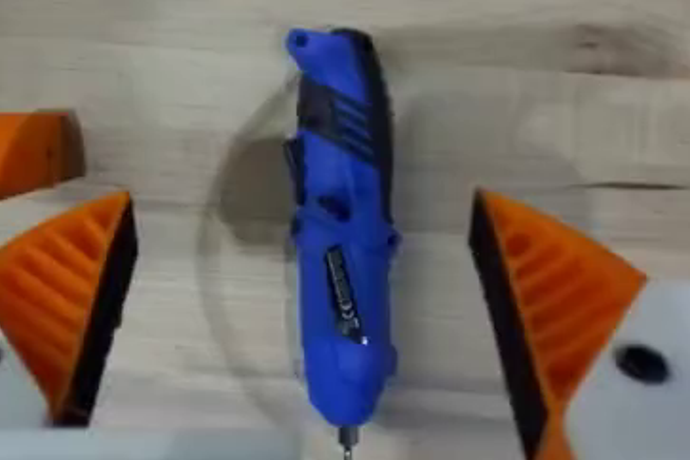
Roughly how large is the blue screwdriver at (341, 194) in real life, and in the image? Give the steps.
Physical size ≈ 21.3 cm
Endpoints: (333, 31), (355, 443)
Apparent size = √((355 − 333)² + (443 − 31)²) = 413 px
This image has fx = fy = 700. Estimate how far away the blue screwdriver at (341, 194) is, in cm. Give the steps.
Distance = focal length × physical size ÷ apparent size = 700 × 21.3 ÷ 413 = 36.1 cm
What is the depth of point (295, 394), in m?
0.391
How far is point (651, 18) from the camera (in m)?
0.364
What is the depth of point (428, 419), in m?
0.389
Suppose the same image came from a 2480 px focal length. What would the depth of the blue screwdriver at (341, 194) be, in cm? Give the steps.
Distance = focal length × physical size ÷ apparent size = 2480 × 21.3 ÷ 413 = 127.9 cm
